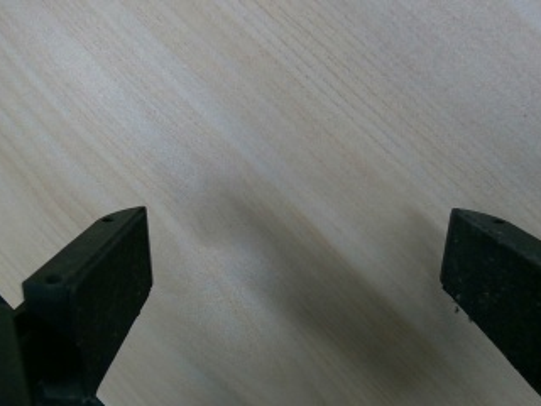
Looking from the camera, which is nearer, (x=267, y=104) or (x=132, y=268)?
(x=132, y=268)

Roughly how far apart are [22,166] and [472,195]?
0.157 m

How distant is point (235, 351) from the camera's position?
5.27 inches

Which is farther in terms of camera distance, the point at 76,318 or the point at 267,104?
the point at 267,104

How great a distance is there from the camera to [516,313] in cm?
7.1

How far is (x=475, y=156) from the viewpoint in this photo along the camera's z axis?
0.362 feet

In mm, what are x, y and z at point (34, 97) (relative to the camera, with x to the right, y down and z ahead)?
(-86, -38, 132)

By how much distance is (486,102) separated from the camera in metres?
0.107

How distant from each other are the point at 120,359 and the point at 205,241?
6.2 cm

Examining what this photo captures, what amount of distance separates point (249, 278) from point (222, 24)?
0.084 meters

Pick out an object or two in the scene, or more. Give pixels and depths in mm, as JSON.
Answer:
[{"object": "bench", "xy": [288, 102], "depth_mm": 117}]

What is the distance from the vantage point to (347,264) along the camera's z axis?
12.2cm

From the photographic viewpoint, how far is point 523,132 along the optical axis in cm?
10.7

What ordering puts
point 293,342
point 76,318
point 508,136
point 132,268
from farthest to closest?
1. point 293,342
2. point 508,136
3. point 132,268
4. point 76,318

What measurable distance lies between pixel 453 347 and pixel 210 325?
0.272 ft

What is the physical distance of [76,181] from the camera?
13.4 centimetres

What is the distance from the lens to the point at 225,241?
0.419 feet

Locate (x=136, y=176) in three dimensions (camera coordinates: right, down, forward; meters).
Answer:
(-0.048, -0.009, 0.130)
